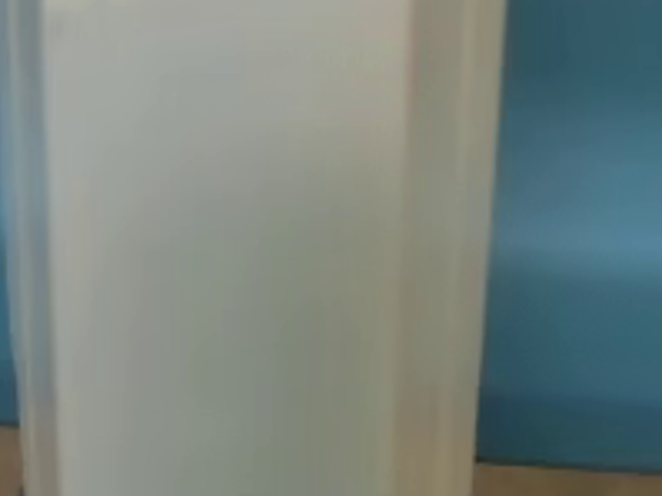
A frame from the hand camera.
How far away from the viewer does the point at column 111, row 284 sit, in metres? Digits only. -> 0.054
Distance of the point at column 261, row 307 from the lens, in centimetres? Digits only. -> 5.5
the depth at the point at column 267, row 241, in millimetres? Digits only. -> 54
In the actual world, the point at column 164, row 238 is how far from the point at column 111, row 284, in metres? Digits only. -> 0.004
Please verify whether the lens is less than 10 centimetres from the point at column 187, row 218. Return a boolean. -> True
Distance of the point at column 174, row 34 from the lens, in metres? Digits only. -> 0.051
